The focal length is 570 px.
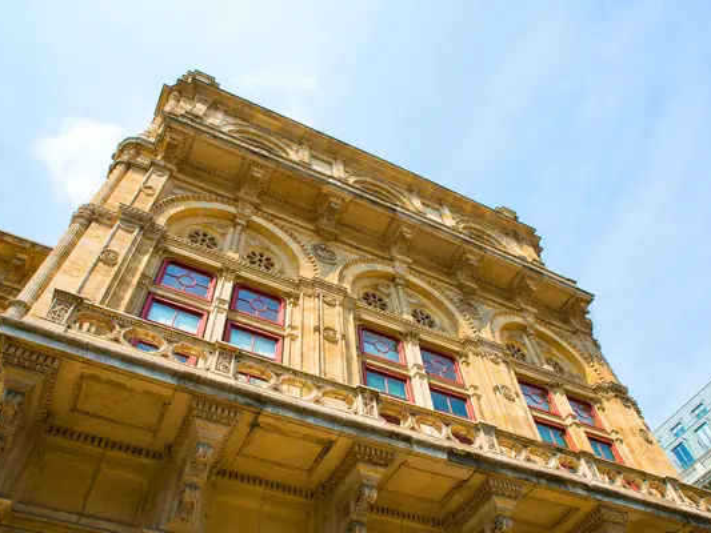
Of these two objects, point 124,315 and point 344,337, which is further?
point 344,337

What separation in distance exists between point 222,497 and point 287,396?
2.04 metres

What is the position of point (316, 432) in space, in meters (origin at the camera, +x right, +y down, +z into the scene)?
(-0.64, 2.73, 9.39)

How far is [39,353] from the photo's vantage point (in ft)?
27.5

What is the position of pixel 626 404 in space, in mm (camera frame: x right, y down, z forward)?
(8412, 4288, 17788)

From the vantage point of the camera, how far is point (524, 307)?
2025 cm

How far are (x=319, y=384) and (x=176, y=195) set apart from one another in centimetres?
839

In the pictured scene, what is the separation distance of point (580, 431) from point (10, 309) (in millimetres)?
14086

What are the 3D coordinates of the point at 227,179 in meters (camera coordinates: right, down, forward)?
(-4.07, -2.78, 18.09)

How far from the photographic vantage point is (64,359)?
8527 millimetres

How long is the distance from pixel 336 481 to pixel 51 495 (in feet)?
14.7

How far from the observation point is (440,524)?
10.8 meters

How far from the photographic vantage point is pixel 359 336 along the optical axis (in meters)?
14.9

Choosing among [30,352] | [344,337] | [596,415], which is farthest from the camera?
[596,415]

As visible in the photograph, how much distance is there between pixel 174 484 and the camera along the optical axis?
8930 millimetres

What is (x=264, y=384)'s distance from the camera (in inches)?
407

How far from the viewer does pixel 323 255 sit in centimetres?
1713

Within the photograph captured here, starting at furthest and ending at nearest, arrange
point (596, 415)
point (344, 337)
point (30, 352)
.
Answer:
point (596, 415) > point (344, 337) > point (30, 352)

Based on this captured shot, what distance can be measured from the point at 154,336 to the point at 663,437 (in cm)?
5198

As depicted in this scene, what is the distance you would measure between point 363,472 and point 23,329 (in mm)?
5636

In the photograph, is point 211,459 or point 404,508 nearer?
point 211,459

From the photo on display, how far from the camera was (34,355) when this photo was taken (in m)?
8.36
